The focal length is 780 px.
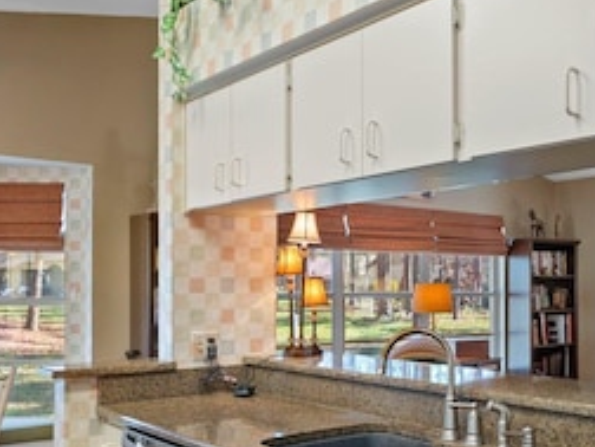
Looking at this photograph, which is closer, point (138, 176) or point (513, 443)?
point (513, 443)

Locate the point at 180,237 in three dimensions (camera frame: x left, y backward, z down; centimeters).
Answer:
(48, -360, 7)

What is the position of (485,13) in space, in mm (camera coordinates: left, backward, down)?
(-481, -1992, -537)

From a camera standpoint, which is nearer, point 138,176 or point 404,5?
point 404,5

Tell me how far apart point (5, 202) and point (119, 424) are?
3.11m

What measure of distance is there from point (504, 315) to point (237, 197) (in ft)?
16.2

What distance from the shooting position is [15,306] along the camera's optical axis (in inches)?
232

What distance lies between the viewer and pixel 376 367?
3098 mm

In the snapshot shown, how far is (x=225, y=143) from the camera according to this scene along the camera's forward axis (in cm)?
329

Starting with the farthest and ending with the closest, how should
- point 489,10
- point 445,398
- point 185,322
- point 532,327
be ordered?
point 532,327, point 185,322, point 445,398, point 489,10

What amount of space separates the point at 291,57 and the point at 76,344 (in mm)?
3512

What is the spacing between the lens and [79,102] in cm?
556

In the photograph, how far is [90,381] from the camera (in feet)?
10.9

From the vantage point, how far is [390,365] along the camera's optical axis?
10.2ft

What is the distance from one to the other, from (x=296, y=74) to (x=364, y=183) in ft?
1.68

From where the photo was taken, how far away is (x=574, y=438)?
6.59 ft

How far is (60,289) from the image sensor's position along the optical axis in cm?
595

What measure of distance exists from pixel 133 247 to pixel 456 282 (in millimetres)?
3061

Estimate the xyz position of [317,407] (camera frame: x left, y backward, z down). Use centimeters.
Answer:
(-8, -305, 72)

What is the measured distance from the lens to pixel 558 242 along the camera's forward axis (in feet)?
24.1

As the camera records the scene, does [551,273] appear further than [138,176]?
Yes

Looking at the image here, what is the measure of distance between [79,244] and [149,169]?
2.32 feet

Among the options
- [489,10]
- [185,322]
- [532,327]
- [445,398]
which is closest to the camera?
[489,10]
